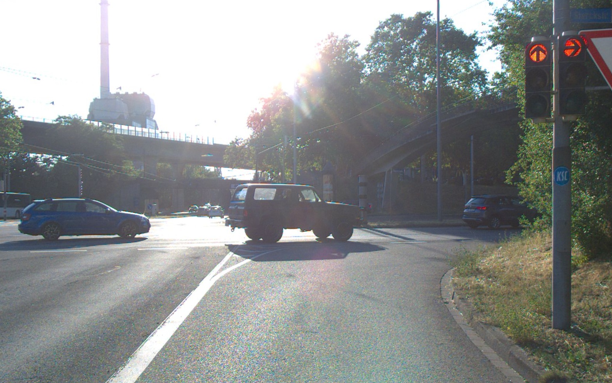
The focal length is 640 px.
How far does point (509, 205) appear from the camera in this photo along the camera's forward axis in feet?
101

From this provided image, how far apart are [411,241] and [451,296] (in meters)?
12.5

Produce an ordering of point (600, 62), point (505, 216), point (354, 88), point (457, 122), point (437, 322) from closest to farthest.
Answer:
point (600, 62)
point (437, 322)
point (505, 216)
point (457, 122)
point (354, 88)

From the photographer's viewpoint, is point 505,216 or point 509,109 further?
point 509,109

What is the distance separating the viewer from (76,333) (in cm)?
729

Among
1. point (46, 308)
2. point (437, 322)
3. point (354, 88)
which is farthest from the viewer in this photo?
point (354, 88)

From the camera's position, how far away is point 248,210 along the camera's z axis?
70.3ft

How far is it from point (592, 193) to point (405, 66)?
215 feet

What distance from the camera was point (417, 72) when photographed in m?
73.0

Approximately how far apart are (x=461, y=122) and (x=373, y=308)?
36879 millimetres

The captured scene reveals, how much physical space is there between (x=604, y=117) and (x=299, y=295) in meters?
5.30

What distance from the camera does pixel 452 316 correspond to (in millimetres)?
8534

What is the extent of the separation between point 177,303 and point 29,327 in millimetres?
2311

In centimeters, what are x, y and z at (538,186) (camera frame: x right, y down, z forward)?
(472, -9, 1302)

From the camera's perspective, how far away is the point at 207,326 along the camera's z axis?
762cm

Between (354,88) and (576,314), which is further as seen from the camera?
(354,88)

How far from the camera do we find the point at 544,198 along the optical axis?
41.9ft

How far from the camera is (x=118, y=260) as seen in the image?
15620mm

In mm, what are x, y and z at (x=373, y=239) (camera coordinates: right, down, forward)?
(2518, 1685, 23750)

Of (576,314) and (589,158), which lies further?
(589,158)

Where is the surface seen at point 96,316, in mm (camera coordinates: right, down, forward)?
(-2747, 1559, 8333)

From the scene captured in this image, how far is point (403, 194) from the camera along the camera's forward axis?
2978 inches

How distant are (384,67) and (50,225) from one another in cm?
5688
